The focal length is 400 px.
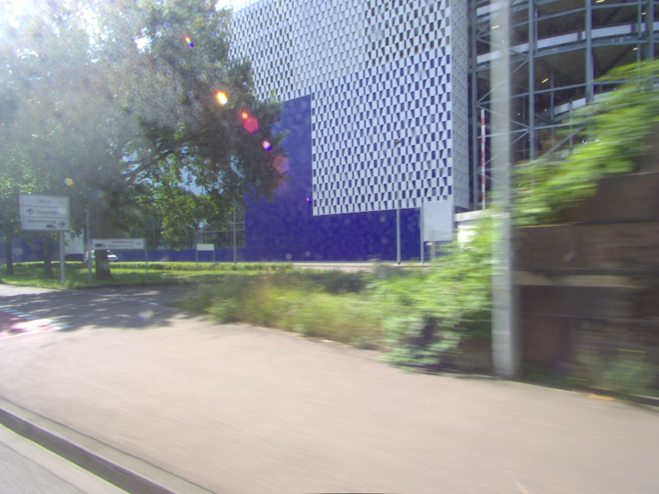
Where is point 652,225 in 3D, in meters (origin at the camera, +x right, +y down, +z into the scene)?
(2.93, -0.18, 3.53)

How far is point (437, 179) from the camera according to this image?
34.6m

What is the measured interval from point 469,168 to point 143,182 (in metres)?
28.3

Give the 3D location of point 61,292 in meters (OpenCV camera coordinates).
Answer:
(-9.54, 1.58, 14.89)

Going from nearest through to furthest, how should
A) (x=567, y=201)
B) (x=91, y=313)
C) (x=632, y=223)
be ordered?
(x=632, y=223)
(x=567, y=201)
(x=91, y=313)

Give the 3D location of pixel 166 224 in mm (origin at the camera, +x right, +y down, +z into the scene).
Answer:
(-10370, -1357, 26329)

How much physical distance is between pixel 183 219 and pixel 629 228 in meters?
24.3

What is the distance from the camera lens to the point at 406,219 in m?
36.3

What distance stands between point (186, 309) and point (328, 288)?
347cm

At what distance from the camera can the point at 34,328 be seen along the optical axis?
27.7 ft

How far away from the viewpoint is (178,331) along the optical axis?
722 centimetres

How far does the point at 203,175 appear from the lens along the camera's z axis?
77.0 ft

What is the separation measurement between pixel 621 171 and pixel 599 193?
0.85 ft

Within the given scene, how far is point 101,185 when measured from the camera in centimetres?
1917

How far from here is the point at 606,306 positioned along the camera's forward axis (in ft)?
12.0

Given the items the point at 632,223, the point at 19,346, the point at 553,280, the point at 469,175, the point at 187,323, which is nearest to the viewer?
the point at 632,223

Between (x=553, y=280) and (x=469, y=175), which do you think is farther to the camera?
(x=469, y=175)

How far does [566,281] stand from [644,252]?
682 millimetres

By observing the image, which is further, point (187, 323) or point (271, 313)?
point (187, 323)

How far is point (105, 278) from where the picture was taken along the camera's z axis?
19.7 meters

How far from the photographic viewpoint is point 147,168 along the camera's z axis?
20993 millimetres

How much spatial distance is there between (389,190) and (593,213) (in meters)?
33.8

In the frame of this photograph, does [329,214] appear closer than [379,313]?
No
